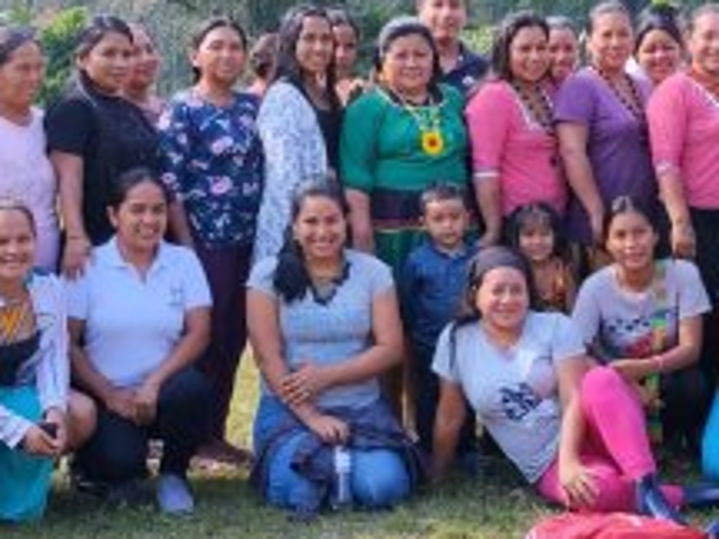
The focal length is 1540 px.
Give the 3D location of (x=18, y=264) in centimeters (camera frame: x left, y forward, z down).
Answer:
(113, 517, -2)

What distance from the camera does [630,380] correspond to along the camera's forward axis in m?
5.65

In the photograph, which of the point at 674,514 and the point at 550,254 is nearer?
the point at 674,514

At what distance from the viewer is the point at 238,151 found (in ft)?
19.4

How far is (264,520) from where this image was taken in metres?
5.35

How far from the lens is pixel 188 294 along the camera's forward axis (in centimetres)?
561

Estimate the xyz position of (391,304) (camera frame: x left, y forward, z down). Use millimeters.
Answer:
(-116, 5597, 125)

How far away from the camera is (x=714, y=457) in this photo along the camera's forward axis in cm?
563

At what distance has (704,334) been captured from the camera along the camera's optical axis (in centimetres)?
585

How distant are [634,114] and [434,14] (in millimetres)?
901

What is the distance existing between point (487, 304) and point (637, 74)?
5.02 feet

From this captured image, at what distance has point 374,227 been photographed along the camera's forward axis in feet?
19.6

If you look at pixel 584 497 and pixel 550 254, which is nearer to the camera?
pixel 584 497

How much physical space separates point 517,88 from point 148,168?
148 centimetres

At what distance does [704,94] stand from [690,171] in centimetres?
31

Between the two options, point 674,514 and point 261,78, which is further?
point 261,78

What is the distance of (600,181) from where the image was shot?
6160 millimetres

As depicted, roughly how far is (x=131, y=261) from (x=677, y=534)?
2.24m

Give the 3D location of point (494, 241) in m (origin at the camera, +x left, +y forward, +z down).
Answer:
(-0.52, 5.96, -0.11)

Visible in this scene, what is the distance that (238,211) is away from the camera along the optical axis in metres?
5.94

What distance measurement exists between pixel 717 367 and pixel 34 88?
2783 mm
